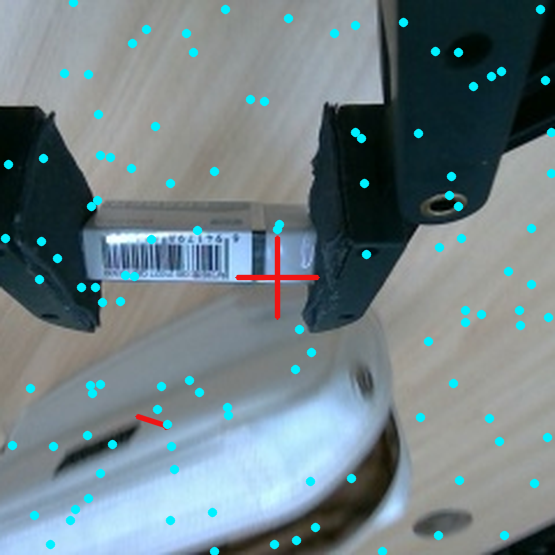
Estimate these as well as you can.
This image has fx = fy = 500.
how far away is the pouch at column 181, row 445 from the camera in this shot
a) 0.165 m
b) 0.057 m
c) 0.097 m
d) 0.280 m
a
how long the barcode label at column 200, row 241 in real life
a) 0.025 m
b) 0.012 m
a
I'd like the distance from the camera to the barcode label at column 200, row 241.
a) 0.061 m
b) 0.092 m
b
